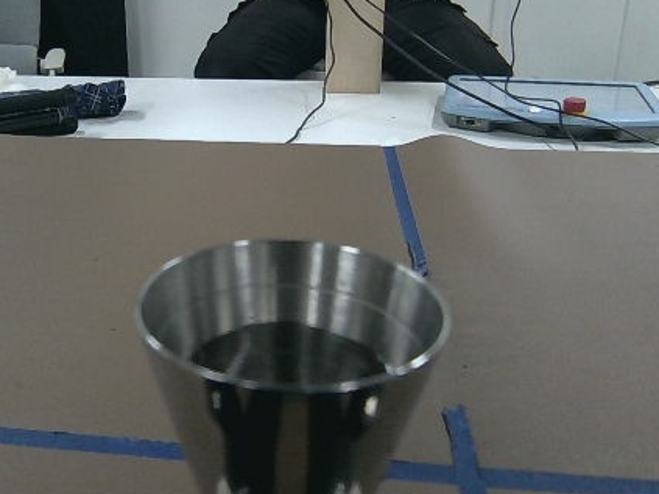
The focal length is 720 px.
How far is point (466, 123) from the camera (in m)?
1.03
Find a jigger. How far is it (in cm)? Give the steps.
Location: (259, 385)
Edge pixels: (159, 383), (422, 383)
Apparent size = 422 − 159 = 263 px
Physical size ≈ 7.0 cm
Depth = focal length × physical size ÷ apparent size = 720 × 7.0 ÷ 263 = 19.2 cm
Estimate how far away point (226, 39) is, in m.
1.47
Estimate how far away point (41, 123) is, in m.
1.00
